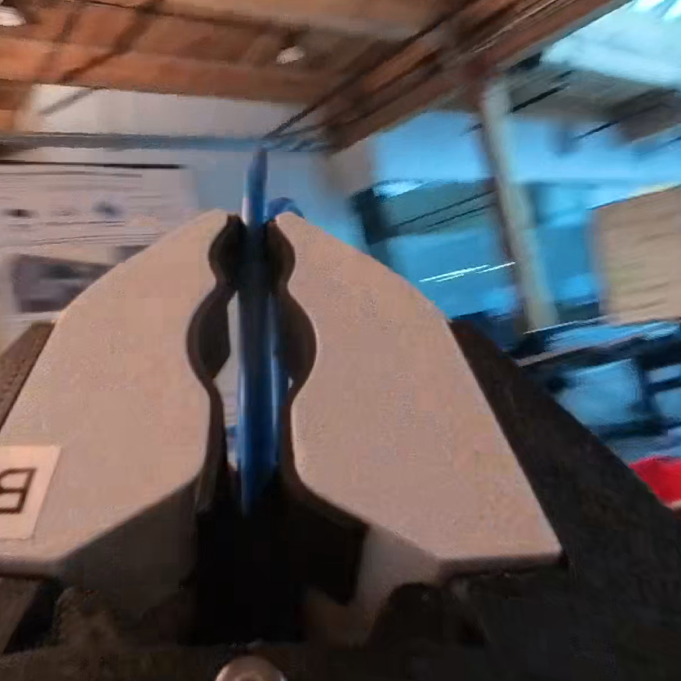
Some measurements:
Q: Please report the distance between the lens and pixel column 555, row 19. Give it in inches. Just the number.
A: 181.8
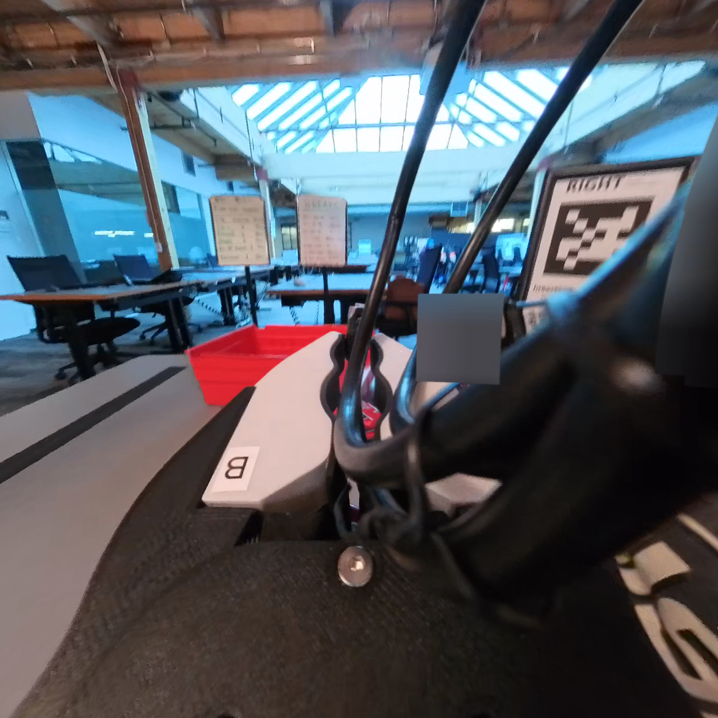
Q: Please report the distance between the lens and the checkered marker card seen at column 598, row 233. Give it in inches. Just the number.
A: 24.5
